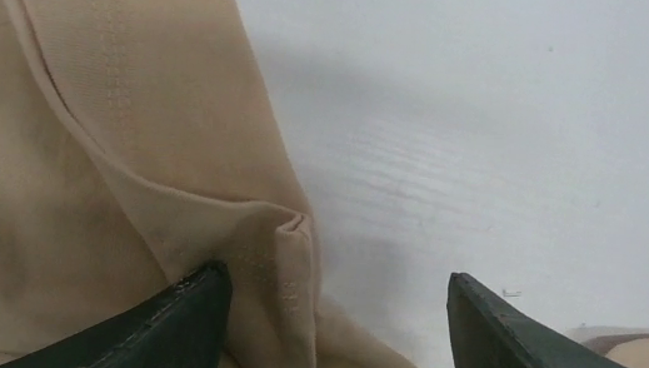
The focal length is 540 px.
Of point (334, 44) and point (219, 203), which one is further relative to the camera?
point (334, 44)

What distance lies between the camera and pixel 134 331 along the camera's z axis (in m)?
0.097

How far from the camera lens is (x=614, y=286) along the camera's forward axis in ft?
0.735

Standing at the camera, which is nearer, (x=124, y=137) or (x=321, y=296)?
(x=124, y=137)

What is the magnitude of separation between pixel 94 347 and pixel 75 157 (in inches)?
2.25

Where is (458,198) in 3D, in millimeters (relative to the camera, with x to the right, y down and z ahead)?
(47, 5, 186)

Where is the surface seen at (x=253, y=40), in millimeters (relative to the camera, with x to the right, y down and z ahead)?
(-19, -39, 153)

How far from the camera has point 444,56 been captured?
0.584 feet

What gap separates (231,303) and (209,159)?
1.60 inches

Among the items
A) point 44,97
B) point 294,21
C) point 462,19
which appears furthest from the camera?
point 462,19

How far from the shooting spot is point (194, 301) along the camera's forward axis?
0.400 ft

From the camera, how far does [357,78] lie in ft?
0.545

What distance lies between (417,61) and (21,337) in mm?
134

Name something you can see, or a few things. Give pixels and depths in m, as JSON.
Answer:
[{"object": "tan shirt", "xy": [14, 164], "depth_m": 0.126}]

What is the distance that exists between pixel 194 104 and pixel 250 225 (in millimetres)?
34

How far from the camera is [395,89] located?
0.172 m

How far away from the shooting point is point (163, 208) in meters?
0.135

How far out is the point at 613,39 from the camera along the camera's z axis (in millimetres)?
209
